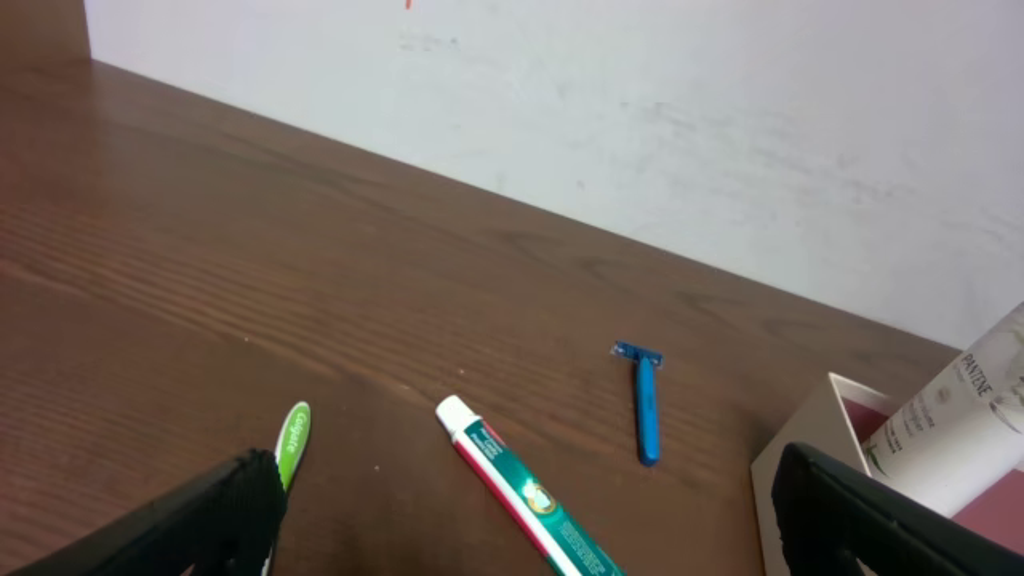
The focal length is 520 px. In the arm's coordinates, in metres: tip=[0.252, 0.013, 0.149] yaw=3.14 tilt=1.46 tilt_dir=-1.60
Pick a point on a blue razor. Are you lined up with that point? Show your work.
Blue razor: at (645, 357)
Where the gripper would land if it went straight down: below the image
Gap right in the image ~ 0.149 m
Gap up in the image ~ 0.245 m
Image right, in the arm's axes = (cos(yaw), sin(yaw)) = (cos(3.14), sin(3.14)) = (-1.000, 0.002)
Image up, in the arm's axes = (-sin(yaw), cos(yaw)) = (-0.002, -1.000)
Move = gap right * image right + gap up * image up = 0.149 * (-1.000, 0.002) + 0.245 * (-0.002, -1.000) = (-0.149, -0.245) m
Target = tip + move = (0.252, 0.013) + (-0.149, -0.245) = (0.103, -0.232) m
Distance to move = sqrt((-0.149)**2 + (-0.245)**2) = 0.287 m
Lined up (within 0.02 m)? 0.287 >= 0.02, so no
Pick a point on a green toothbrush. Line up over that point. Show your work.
Green toothbrush: at (293, 437)
Where the gripper would land if it went straight down: below the image
Gap right in the image ~ -0.068 m
Gap up in the image ~ 0.117 m
Image right, in the arm's axes = (cos(yaw), sin(yaw)) = (cos(3.14), sin(3.14)) = (-1.000, 0.002)
Image up, in the arm's axes = (-sin(yaw), cos(yaw)) = (-0.002, -1.000)
Move = gap right * image right + gap up * image up = -0.068 * (-1.000, 0.002) + 0.117 * (-0.002, -1.000) = (0.068, -0.117) m
Target = tip + move = (0.252, 0.013) + (0.068, -0.117) = (0.320, -0.104) m
Distance to move = sqrt(0.068**2 + (-0.117)**2) = 0.135 m
Lined up already (within 0.02 m)? 0.135 >= 0.02, so no
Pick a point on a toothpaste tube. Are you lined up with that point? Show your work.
Toothpaste tube: at (564, 543)
Where the gripper would land if it went straight down: below the image
Gap right in the image ~ 0.072 m
Gap up in the image ~ 0.084 m
Image right, in the arm's axes = (cos(yaw), sin(yaw)) = (cos(3.14), sin(3.14)) = (-1.000, 0.002)
Image up, in the arm's axes = (-sin(yaw), cos(yaw)) = (-0.002, -1.000)
Move = gap right * image right + gap up * image up = 0.072 * (-1.000, 0.002) + 0.084 * (-0.002, -1.000) = (-0.072, -0.084) m
Target = tip + move = (0.252, 0.013) + (-0.072, -0.084) = (0.180, -0.071) m
Distance to move = sqrt((-0.072)**2 + (-0.084)**2) = 0.111 m
Lined up (within 0.02 m)? 0.111 >= 0.02, so no
